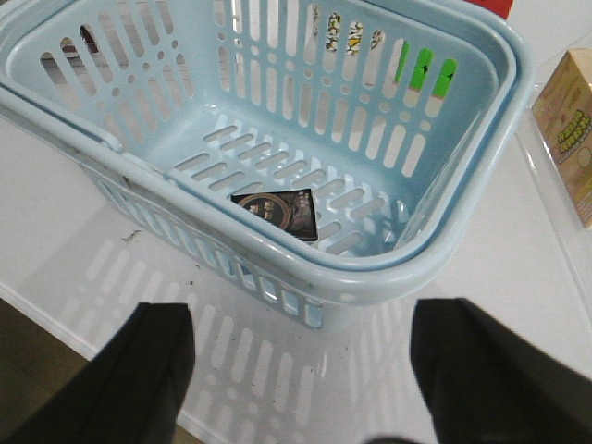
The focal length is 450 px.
In camera coordinates, the spot at [28, 225] has a depth of 427 mm.
Out of the spot at [55, 244] and the spot at [323, 399], closest to the camera is the spot at [323, 399].
The spot at [27, 152] appears at a camera distance of 472 mm.
Looking through the camera, the spot at [104, 135] is about 256 mm away.
From the viewpoint of this photo, the spot at [459, 90] is 332 mm away.
